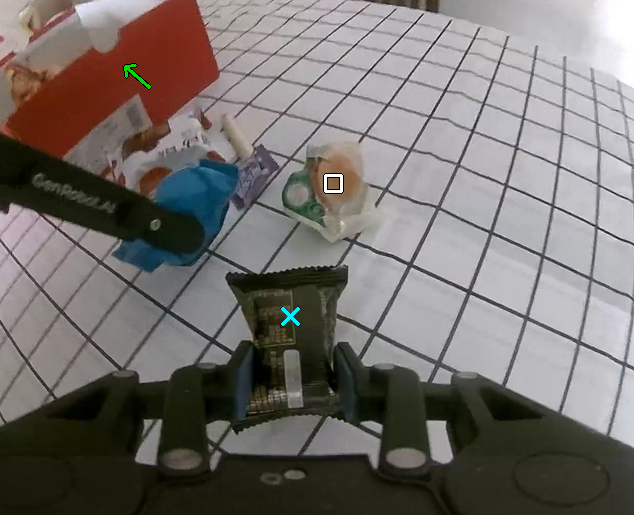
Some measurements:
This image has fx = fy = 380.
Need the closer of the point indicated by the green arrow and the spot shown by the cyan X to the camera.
The spot shown by the cyan X.
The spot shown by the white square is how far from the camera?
Approx. 8.5 inches.
